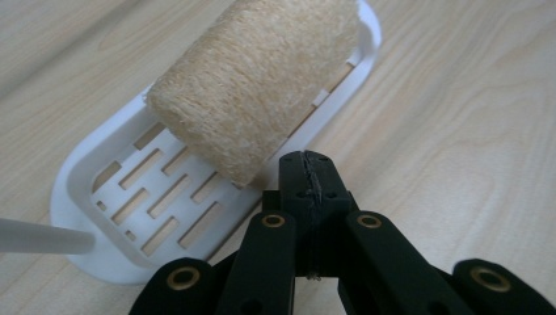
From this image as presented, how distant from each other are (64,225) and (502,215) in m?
0.176

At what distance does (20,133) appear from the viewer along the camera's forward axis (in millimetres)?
128

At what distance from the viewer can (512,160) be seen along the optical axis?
0.134 m

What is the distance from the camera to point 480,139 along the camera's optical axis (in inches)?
5.38

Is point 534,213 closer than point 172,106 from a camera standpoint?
No

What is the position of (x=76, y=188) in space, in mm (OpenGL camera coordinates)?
(-79, -12, -110)

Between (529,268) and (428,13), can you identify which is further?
(428,13)

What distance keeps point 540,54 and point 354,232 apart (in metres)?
0.173

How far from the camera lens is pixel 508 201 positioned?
127 mm

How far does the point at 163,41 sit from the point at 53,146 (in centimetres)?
7.3

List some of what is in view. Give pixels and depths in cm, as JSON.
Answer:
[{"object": "loofah", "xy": [256, 79], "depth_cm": 9.6}]

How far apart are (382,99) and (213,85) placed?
88mm

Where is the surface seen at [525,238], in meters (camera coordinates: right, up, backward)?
(0.106, -0.035, -0.122)

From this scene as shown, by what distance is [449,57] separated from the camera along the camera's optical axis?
0.153 metres

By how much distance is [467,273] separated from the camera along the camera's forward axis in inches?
2.23

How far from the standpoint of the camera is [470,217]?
0.124 metres

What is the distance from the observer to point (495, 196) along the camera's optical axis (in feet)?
0.418

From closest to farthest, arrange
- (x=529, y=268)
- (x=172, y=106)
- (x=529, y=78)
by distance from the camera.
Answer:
(x=172, y=106)
(x=529, y=268)
(x=529, y=78)
